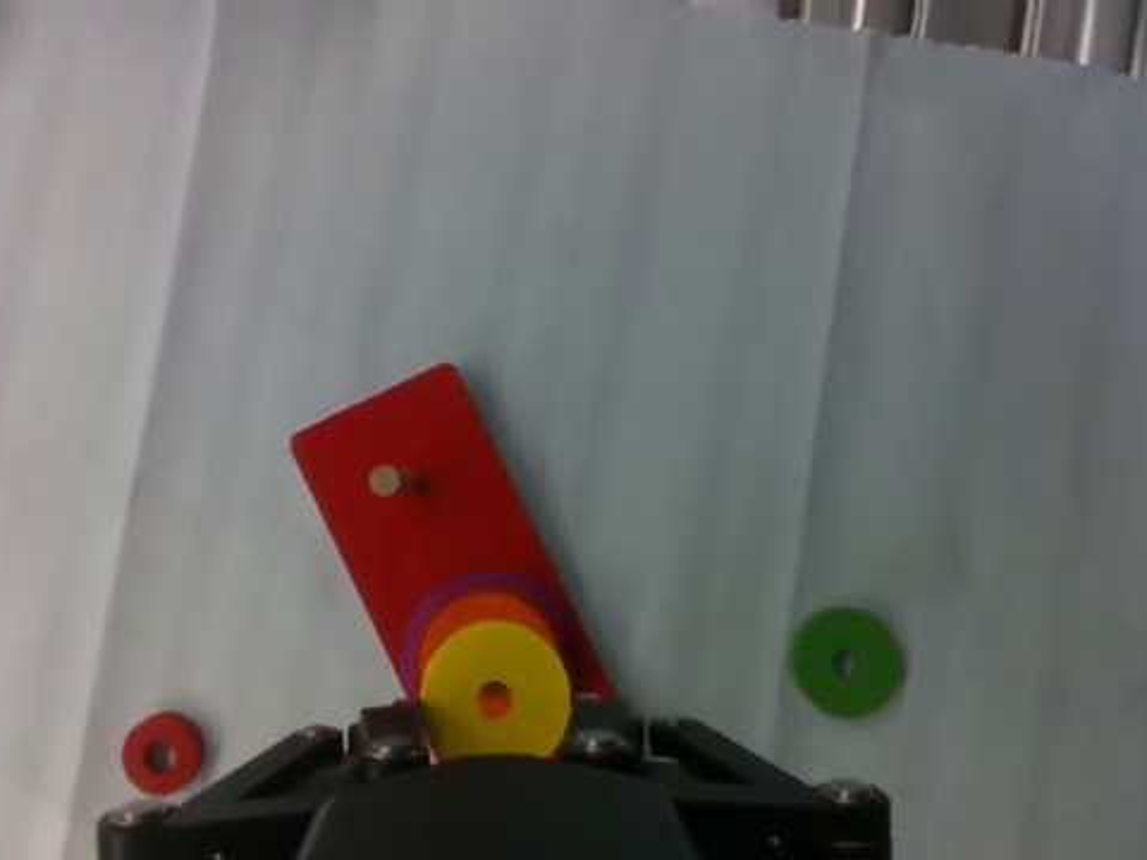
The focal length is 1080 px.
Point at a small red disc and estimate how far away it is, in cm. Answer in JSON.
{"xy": [163, 744], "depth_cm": 34.5}
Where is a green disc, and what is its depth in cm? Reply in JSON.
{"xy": [849, 660], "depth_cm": 34.9}
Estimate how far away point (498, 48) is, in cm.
36.5
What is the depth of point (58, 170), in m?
0.359
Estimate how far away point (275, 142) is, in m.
0.361
